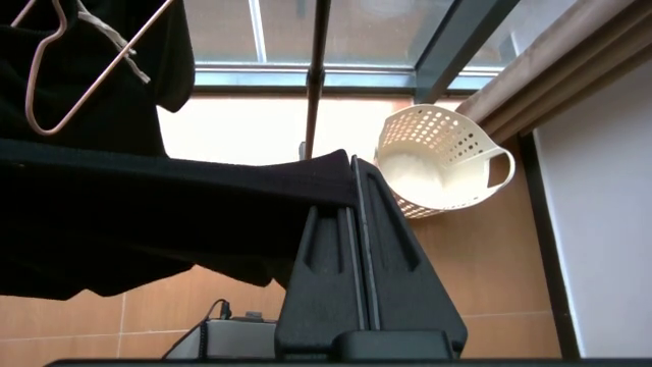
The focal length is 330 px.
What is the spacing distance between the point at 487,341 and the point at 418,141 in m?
0.806

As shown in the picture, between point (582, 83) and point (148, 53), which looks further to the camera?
point (582, 83)

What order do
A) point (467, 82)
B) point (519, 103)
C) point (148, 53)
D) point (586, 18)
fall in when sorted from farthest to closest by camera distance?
1. point (467, 82)
2. point (519, 103)
3. point (586, 18)
4. point (148, 53)

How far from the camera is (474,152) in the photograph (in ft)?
3.813

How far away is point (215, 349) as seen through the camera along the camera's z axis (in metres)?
0.927

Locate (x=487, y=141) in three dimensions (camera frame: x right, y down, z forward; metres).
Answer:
(0.546, -0.146, 1.096)

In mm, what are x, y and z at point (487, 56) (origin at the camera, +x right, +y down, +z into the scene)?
(730, -574, 1461)

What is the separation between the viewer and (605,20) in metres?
0.771

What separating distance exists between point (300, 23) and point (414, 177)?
28.73 inches

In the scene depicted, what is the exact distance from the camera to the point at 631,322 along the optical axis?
999 mm

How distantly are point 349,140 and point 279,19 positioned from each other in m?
0.540

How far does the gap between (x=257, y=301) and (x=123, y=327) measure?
1.522 feet

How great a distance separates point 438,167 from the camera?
1341mm

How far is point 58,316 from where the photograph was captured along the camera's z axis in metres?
1.126

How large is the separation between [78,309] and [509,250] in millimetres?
1634

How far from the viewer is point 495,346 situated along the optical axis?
123.1 centimetres

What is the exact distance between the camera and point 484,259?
131.6 centimetres

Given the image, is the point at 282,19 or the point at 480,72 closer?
the point at 282,19

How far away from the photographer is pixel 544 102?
108.9 centimetres

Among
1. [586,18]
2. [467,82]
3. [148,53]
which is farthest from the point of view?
[467,82]

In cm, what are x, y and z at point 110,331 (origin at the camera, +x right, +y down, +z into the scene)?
(-73.9, 50.8, 112.9)

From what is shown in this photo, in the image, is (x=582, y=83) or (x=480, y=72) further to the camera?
(x=480, y=72)

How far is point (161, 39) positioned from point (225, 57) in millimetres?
853
